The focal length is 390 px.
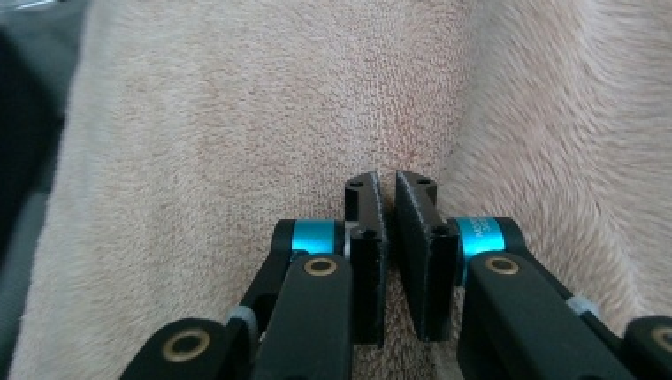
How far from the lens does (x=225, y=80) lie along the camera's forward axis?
0.174 metres

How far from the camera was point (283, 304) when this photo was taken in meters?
0.063

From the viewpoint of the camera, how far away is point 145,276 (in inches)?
5.49

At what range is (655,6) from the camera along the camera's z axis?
0.133 m

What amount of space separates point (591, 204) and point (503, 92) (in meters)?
0.046

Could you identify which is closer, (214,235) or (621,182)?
(621,182)

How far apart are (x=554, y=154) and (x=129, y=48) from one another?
0.189 m

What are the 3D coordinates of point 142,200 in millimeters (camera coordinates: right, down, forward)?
(-79, 4, 159)

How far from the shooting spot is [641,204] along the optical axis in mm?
107

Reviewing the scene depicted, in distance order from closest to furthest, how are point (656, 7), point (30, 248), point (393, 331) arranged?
point (393, 331) → point (656, 7) → point (30, 248)

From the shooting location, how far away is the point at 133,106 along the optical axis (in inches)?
6.96

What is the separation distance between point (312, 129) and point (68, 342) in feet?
0.359

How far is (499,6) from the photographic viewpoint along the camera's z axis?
0.467 ft

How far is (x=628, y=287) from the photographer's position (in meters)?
0.089

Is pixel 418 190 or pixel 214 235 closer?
pixel 418 190

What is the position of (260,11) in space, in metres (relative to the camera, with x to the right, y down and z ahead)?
(-0.035, -0.085, 0.183)

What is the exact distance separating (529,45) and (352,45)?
2.77 inches

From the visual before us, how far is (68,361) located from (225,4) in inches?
6.20

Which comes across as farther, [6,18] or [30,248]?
[6,18]

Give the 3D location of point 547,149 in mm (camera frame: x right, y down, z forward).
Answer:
(66, -13, 118)

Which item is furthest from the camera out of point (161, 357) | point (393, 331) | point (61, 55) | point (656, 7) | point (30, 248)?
point (61, 55)

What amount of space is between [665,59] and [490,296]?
0.392ft

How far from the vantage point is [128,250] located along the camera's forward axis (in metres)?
0.145
